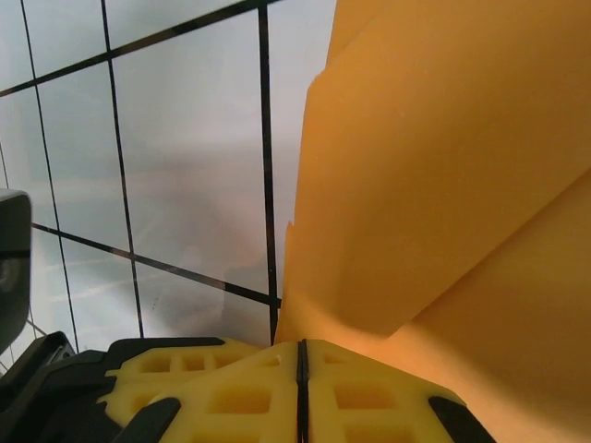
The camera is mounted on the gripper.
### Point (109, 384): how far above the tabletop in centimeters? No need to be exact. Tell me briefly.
It's 5 centimetres up.

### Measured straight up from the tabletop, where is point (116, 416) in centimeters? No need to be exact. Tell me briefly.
It's 6 centimetres up.

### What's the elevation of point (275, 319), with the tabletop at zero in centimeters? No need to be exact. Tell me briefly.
It's 0 centimetres up.

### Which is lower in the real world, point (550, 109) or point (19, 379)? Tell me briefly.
Point (550, 109) is lower.

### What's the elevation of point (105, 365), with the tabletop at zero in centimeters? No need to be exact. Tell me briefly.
It's 5 centimetres up.

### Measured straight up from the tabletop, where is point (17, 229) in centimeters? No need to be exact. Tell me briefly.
It's 6 centimetres up.

